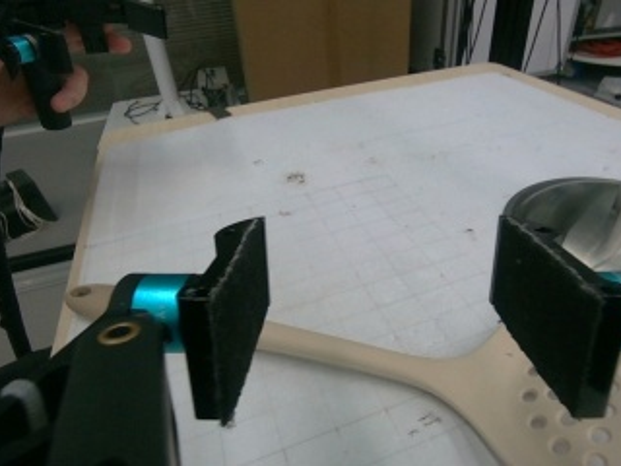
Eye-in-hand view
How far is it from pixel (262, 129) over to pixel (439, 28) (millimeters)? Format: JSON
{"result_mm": 1899}

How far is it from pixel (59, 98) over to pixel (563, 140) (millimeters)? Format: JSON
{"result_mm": 442}

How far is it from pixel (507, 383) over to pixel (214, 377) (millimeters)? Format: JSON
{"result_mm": 162}

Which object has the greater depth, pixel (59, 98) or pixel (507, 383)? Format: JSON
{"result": "pixel (59, 98)"}

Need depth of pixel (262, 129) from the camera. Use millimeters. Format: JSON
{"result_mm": 473}

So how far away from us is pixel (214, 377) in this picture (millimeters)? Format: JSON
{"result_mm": 73}

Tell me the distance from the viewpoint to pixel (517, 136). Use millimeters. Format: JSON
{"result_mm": 398}

